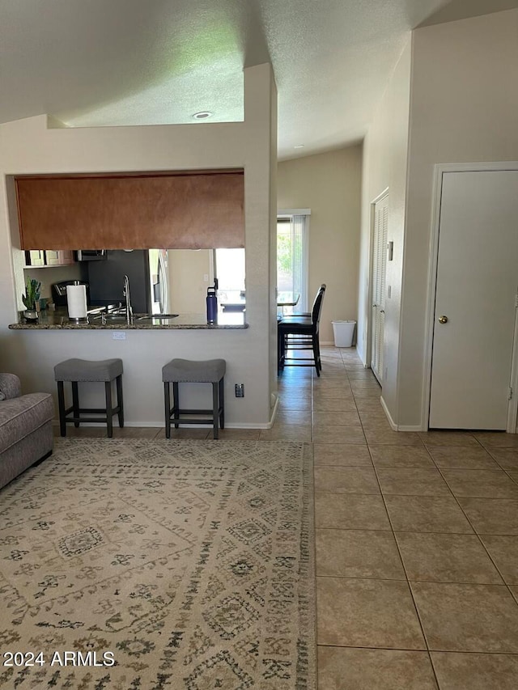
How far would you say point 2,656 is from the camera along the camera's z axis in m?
1.86

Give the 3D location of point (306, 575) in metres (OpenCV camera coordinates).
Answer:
(0.21, 1.04, 2.32)

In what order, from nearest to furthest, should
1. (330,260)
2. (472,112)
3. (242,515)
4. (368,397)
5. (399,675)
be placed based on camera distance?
1. (399,675)
2. (242,515)
3. (472,112)
4. (368,397)
5. (330,260)

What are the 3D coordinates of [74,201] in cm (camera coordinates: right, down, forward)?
(-151, -117, 422)

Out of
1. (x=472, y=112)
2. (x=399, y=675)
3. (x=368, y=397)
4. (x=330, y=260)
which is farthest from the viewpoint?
(x=330, y=260)

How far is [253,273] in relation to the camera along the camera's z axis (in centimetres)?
407

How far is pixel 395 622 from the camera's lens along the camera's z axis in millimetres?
2041

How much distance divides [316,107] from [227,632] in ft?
15.8

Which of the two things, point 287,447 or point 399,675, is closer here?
point 399,675

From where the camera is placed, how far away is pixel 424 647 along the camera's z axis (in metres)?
1.91

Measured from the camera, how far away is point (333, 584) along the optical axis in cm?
227

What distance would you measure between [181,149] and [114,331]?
1.55m

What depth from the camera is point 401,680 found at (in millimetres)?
1760

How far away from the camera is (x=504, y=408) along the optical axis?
13.5 ft

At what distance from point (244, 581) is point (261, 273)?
7.90 ft

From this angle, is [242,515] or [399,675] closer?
[399,675]

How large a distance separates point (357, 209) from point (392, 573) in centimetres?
627

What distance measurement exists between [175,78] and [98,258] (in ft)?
9.10

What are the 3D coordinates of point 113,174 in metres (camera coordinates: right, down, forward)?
(-1.16, -1.37, 4.13)

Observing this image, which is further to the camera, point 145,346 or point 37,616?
point 145,346

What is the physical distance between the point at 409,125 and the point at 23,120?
2.97 metres

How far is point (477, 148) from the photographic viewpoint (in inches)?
148

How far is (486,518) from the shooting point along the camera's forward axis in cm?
284
